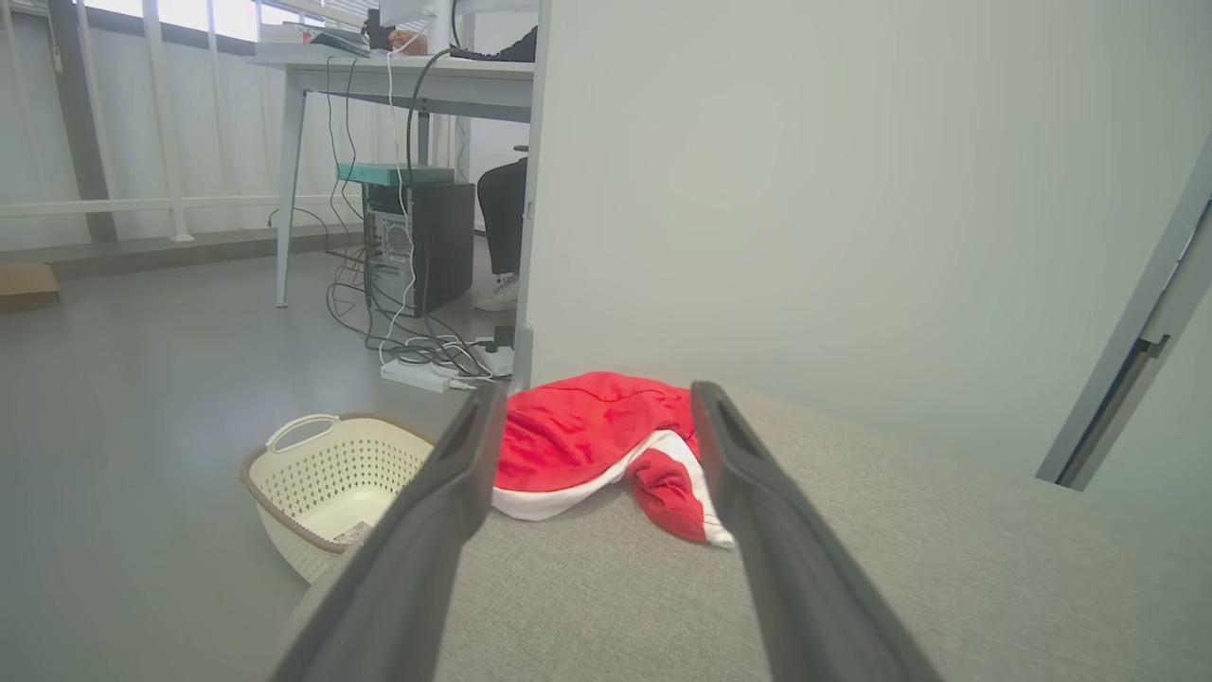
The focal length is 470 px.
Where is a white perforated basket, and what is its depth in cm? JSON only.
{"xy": [326, 481], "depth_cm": 79.9}
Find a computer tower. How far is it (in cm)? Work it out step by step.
Pixel: (422, 247)
Endpoints: (418, 185), (421, 311)
Size in pixels = sqrt((421 - 418)**2 + (311 - 185)**2) = 126 px
True size ~ 44.5 cm
Distance = focal length * true size / size in pixels = 470 * 44.5 / 126 = 166.0 cm
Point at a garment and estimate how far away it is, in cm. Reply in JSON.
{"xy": [599, 427], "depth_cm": 38.7}
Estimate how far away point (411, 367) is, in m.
1.325
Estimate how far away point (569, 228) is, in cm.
94.0
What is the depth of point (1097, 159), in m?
0.563
